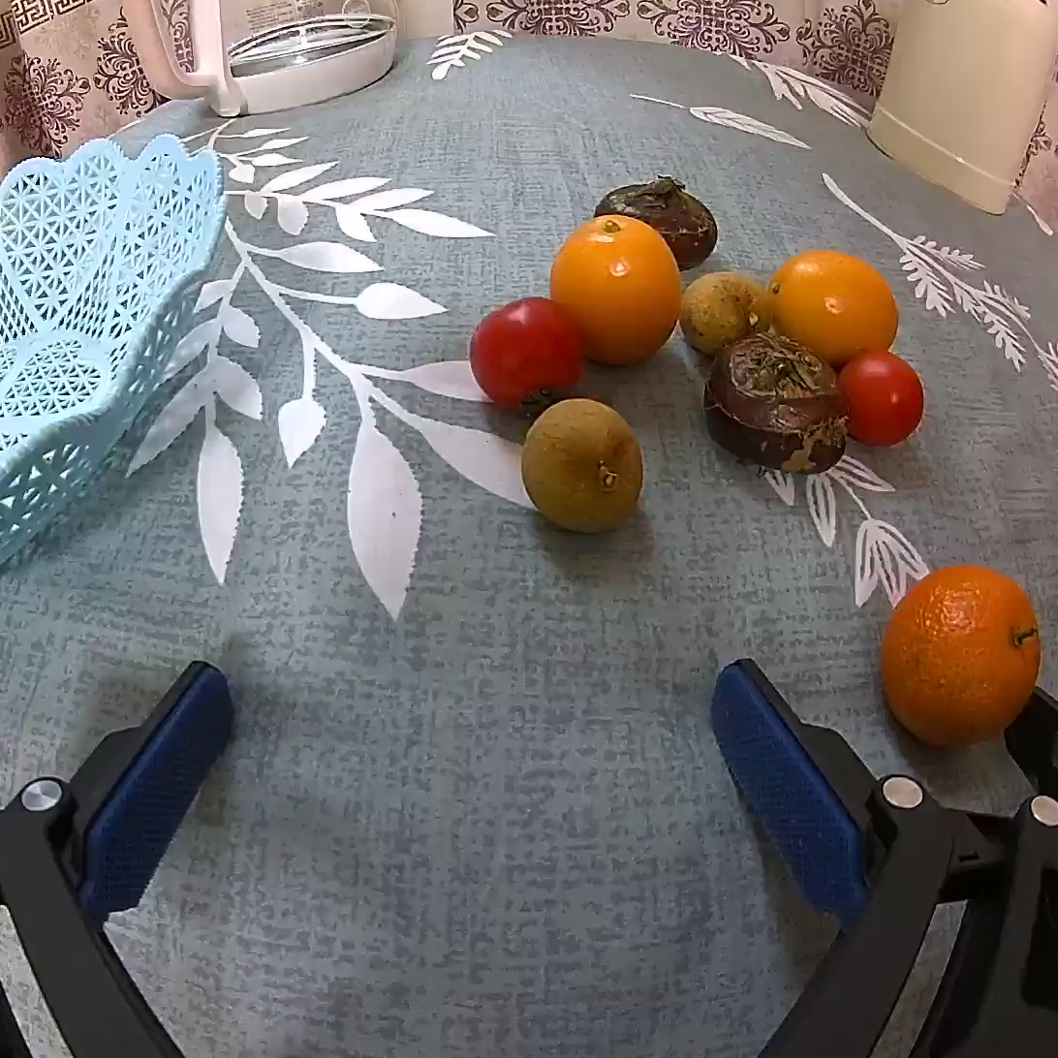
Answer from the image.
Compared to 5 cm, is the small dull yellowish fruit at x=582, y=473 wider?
Nope

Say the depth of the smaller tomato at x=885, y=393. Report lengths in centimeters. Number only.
12.7

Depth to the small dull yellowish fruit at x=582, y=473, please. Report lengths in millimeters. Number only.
117

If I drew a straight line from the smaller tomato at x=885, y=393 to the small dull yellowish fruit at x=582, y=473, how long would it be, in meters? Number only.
0.090

